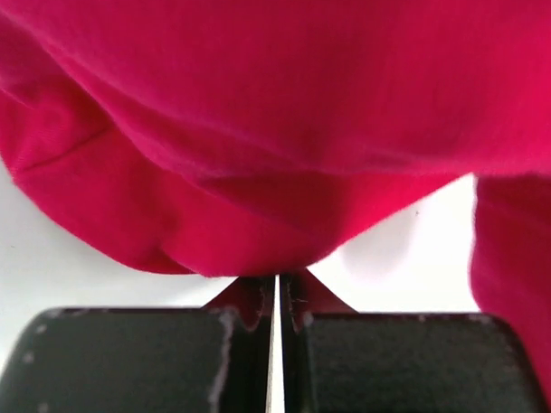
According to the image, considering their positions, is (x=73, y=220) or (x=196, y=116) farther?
(x=73, y=220)

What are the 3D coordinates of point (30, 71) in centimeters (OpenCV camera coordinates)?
(-6.2, -3.4, 9.0)

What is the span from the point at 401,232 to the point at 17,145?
17.3 centimetres

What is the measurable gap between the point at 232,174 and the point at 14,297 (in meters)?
0.085

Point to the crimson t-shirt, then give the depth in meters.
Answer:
[261, 122], 0.066 meters

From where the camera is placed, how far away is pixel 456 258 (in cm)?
22.7

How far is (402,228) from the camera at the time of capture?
19.3cm

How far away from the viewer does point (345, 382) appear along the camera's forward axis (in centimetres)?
3.1

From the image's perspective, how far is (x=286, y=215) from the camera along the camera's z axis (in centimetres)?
9.6

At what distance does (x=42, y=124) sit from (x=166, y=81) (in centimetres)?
5.5

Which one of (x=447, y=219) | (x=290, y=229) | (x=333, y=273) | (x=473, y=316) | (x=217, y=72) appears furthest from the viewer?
(x=447, y=219)

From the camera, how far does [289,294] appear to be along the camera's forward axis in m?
0.090

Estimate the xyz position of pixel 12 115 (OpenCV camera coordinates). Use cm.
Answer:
(-7.0, -2.4, 9.5)

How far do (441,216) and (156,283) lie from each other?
162 mm

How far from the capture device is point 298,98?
6.1 cm

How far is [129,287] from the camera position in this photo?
0.130 meters

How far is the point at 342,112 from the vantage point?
6.2 centimetres

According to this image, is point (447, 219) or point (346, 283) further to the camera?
point (447, 219)
